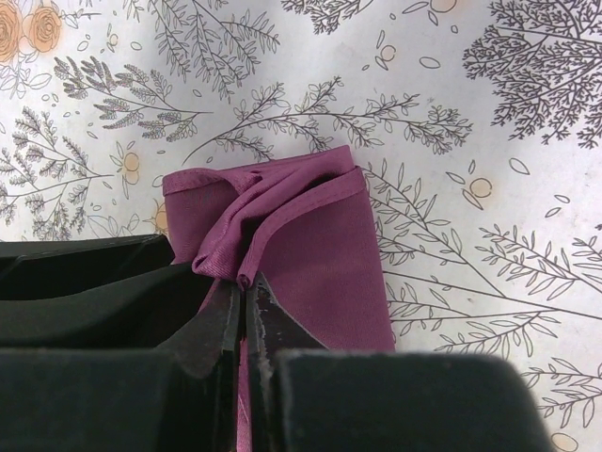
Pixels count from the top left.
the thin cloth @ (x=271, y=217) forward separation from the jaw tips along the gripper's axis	11 mm
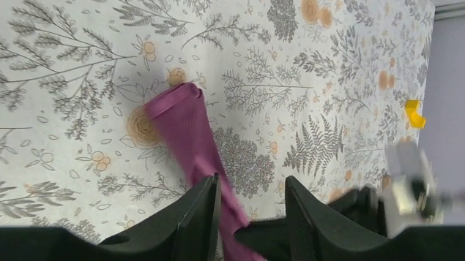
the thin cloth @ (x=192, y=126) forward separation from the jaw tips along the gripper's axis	107 mm
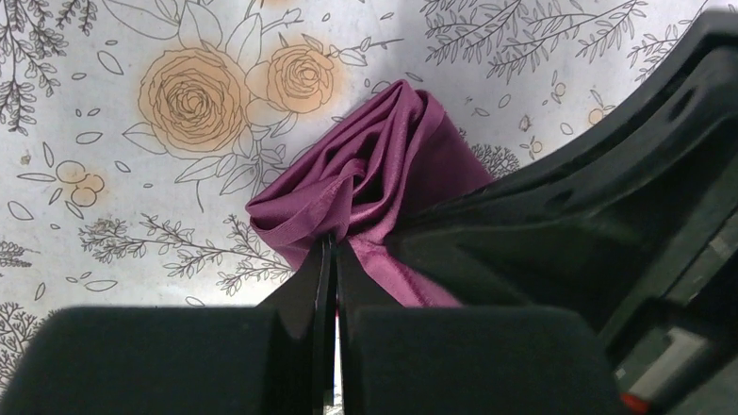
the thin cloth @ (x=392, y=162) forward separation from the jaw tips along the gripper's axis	21 mm
